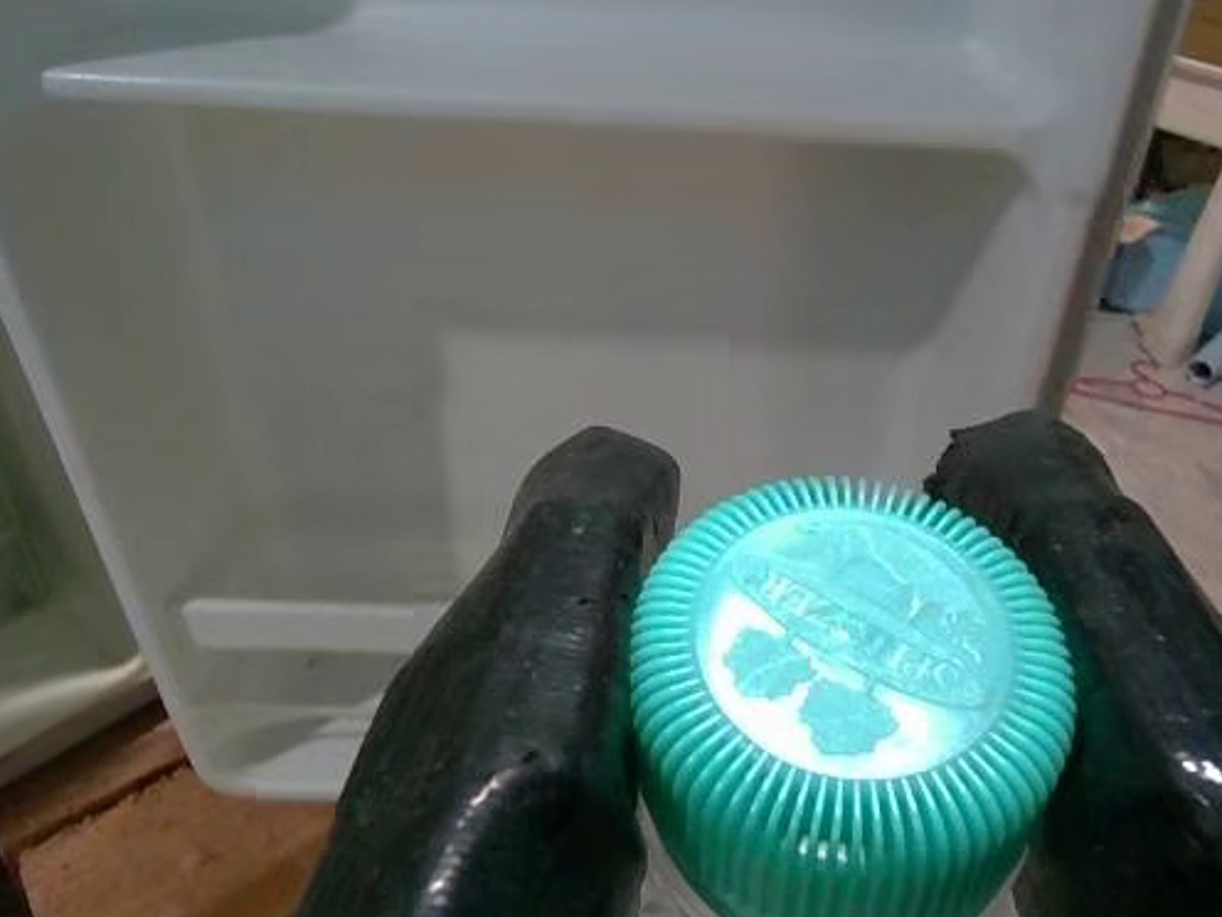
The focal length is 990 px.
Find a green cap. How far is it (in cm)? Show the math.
Position in the image: (853, 681)
Endpoints: (636, 721), (1072, 721)
Size in pixels = 1072 - 636 = 436 px
Physical size ~ 2.9 cm
Distance = focal length * physical size / size in pixels = 990 * 2.9 / 436 = 6.6 cm
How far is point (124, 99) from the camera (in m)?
0.296
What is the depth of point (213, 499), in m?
0.414
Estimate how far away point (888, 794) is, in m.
0.061
